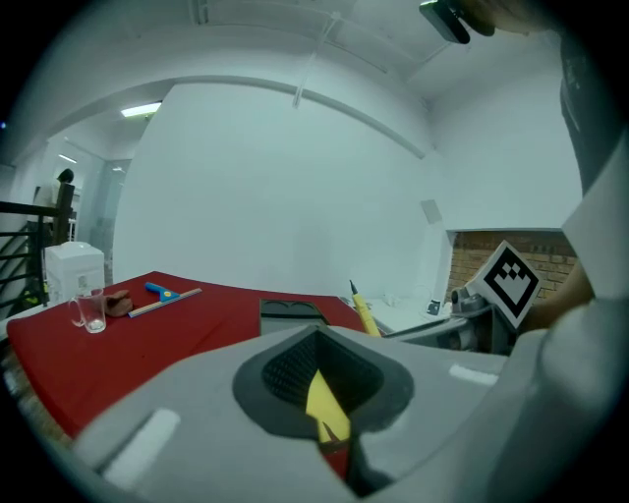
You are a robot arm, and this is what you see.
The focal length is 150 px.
### At what distance from the camera does the surface at (365, 133) appear in mm? A rough figure will do.
roughly 857 mm

### Farther one, the surface at (334, 299) or the surface at (408, 178)?
the surface at (408, 178)

### How far away does the surface at (224, 208) sit from the point where this was shot in mm? A rough figure will do.
roughly 654 mm

### 320 mm: is the surface at (292, 115) farther than that from the camera? (Y/N)
Y

### Estimate the camera's range to the surface at (254, 169). I need it in mm. A rough figure will do.
roughly 683 mm

### Camera-to-surface at (304, 260) range in mm? A rough figure will do.
roughly 773 mm

### How far is the surface at (365, 133) from the surface at (408, 178) in mm? A rough figure will do.
roughly 472 mm

